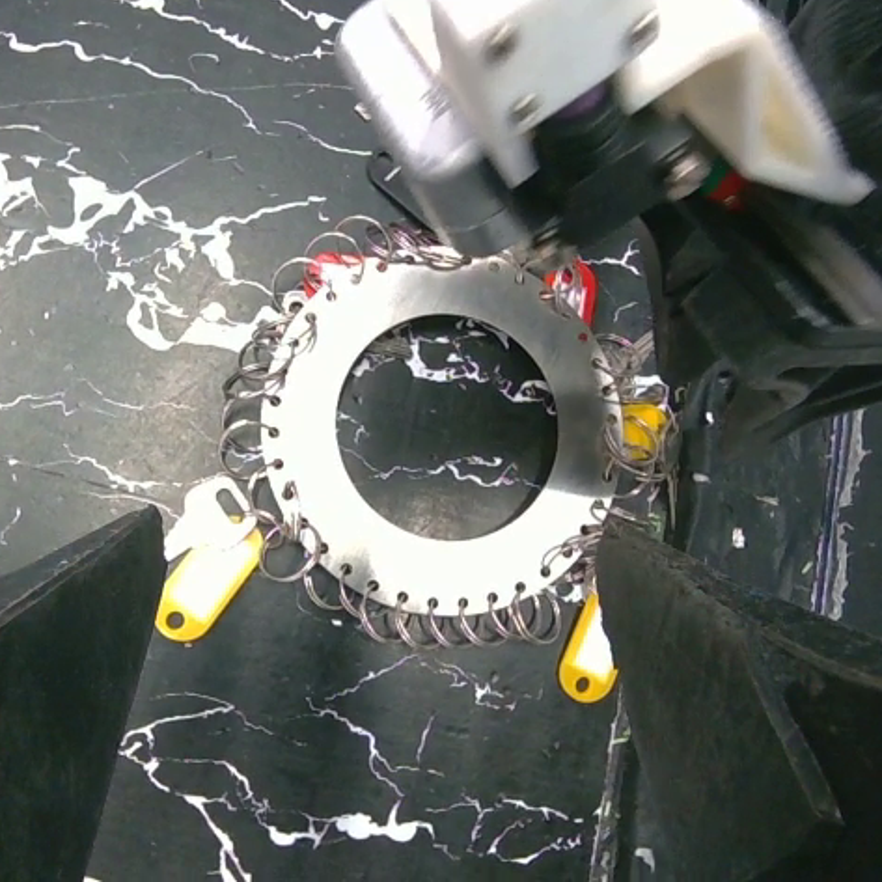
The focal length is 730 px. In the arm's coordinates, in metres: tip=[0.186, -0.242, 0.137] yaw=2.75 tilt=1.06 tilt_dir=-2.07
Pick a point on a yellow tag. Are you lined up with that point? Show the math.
Yellow tag: pixel (209, 575)
Spot straight below the gripper: (311, 550)
Offset right in the image ≈ -0.036 m
Offset up in the image ≈ -0.009 m
Image right, in the arm's axes = (cos(yaw), sin(yaw)) = (cos(2.75), sin(2.75)) = (-0.924, 0.382)
Image up, in the arm's axes = (-sin(yaw), cos(yaw)) = (-0.382, -0.924)
Move = offset right × image right + offset up × image up = -0.036 × (-0.924, 0.382) + (-0.009) × (-0.382, -0.924) = (0.037, -0.005) m
Target = tip + move = (0.186, -0.242) + (0.037, -0.005) = (0.223, -0.247) m
Length of the move = √(0.037² + (-0.005)²) = 0.037 m
Lined up (within 0.02 m)? 0.037 ≥ 0.02, so no
